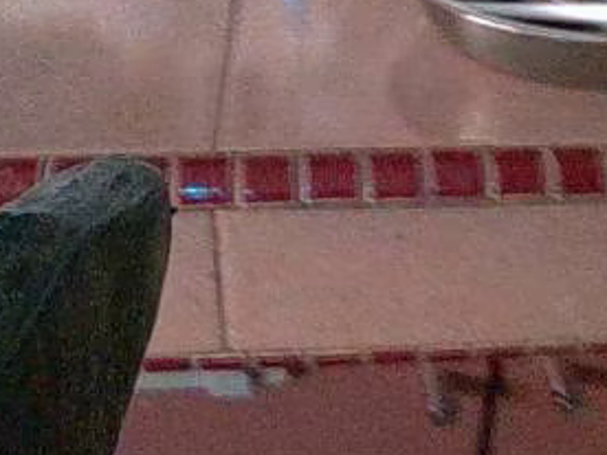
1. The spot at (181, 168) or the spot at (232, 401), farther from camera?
The spot at (232, 401)
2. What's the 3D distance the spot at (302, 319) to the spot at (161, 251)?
19.4 centimeters
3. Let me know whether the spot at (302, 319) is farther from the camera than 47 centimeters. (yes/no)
No
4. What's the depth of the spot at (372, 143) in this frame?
27.1 centimeters
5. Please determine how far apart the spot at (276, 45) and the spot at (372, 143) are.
7.2 centimeters
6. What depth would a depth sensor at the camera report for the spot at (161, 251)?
10.1 centimeters
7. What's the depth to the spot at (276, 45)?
32.2 centimeters
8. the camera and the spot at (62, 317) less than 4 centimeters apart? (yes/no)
No
